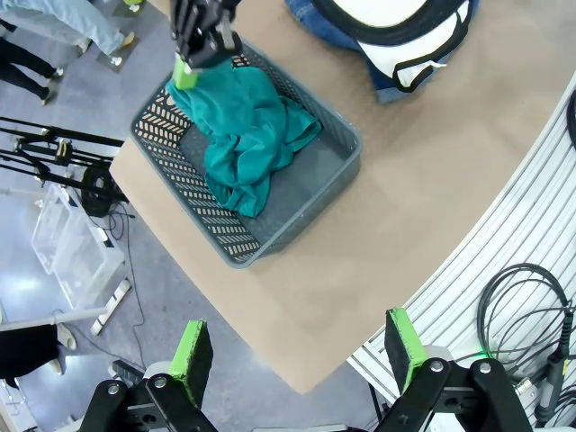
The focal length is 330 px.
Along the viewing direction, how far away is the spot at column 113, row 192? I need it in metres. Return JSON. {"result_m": 1.552}
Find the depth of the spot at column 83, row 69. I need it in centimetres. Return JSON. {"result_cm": 195.5}
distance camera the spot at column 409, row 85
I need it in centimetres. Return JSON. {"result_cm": 40.6}
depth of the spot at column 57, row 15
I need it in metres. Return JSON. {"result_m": 1.202}
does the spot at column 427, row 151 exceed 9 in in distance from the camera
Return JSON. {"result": true}
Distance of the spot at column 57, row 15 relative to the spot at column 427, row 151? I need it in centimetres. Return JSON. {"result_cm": 194.3}
